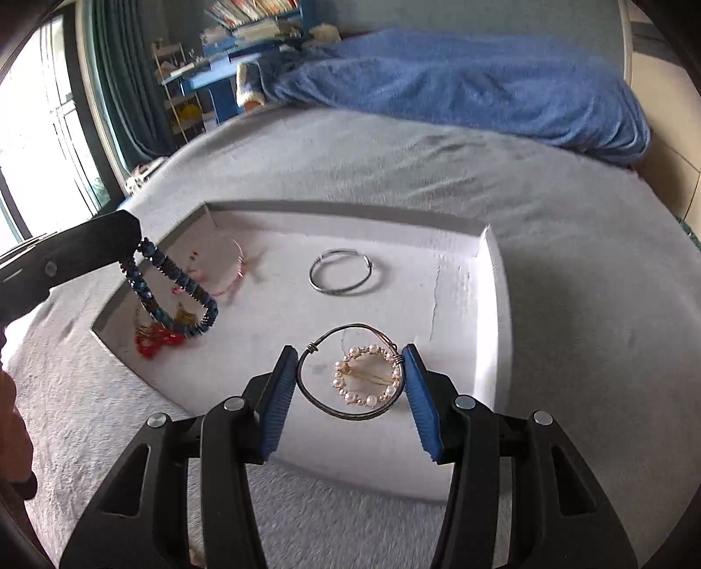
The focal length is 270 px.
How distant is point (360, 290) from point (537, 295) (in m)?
0.15

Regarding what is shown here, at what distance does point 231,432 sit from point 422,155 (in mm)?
432

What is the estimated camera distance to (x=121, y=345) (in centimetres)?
17.5

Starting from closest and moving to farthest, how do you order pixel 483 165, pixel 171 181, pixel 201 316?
pixel 201 316 < pixel 483 165 < pixel 171 181

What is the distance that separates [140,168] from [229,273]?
5.894ft

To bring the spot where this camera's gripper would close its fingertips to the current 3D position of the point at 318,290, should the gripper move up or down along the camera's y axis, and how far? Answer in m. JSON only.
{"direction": "up", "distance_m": 0.034}

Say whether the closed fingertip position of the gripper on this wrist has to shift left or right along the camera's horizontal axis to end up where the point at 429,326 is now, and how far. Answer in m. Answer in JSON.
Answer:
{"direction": "right", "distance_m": 0.054}

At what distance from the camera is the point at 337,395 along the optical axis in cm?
14.7

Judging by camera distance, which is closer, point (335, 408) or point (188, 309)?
point (335, 408)

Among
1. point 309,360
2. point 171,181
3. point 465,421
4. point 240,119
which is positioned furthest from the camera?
point 240,119

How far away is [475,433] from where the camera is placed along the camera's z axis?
0.06 m

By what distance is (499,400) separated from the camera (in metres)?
0.10

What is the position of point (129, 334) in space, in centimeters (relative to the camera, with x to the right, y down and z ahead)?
(-19.8, 4.3, 18.3)

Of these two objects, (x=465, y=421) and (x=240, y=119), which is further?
(x=240, y=119)

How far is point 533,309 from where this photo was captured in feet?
0.57

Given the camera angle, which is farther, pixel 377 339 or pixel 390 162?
pixel 390 162

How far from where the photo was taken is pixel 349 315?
0.19 meters

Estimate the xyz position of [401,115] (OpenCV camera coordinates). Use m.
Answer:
(0.154, -0.492, 0.649)

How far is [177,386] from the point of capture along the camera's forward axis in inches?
6.11

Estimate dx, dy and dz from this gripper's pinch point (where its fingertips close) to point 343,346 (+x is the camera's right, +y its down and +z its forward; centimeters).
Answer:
(-0.3, 0.2, 4.1)

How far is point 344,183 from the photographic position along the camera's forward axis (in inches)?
13.14

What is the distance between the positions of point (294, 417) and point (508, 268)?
20.7 centimetres

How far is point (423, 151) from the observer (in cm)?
39.3

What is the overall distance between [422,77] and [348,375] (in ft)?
2.63

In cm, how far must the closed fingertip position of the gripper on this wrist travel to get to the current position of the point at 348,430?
4.2

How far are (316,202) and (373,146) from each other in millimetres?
269

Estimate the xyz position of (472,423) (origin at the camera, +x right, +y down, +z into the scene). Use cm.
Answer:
(3.6, 3.9, 6.5)
